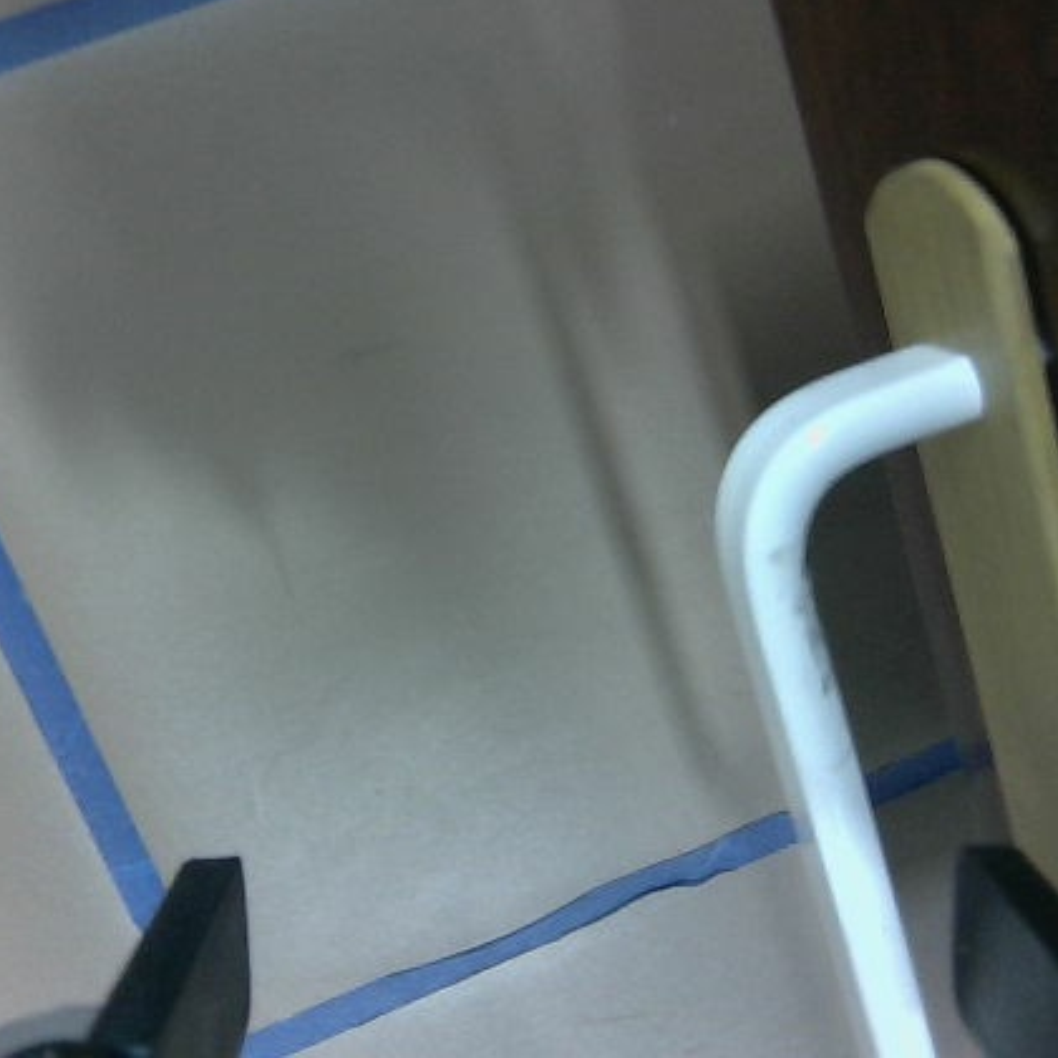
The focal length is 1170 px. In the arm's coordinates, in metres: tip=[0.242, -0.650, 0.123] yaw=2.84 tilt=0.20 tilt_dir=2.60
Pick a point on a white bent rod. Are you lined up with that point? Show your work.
White bent rod: pixel (875, 409)
Spot straight below the gripper: (460, 619)
Gap right in the image ≈ 0.037 m
Gap up in the image ≈ 0.063 m
Image right, in the arm's axes = (cos(yaw), sin(yaw)) = (cos(2.84), sin(2.84)) = (-0.955, 0.297)
Image up, in the arm's axes = (-sin(yaw), cos(yaw)) = (-0.297, -0.955)
Move = gap right * image right + gap up * image up = 0.037 * (-0.955, 0.297) + 0.063 * (-0.297, -0.955) = (-0.054, -0.049) m
Target = tip + move = (0.242, -0.650) + (-0.054, -0.049) = (0.188, -0.699) m
Distance to move = sqrt((-0.054)^2 + (-0.049)^2) = 0.073 m
Lined up (within 0.02 m)? 0.073 >= 0.02, so no
